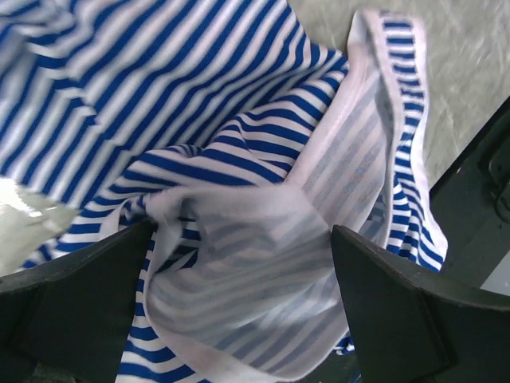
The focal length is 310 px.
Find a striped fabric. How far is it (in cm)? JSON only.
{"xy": [133, 99], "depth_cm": 13.5}
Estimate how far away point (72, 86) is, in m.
0.135
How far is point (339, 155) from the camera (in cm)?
15.4
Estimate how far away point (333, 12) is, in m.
0.197
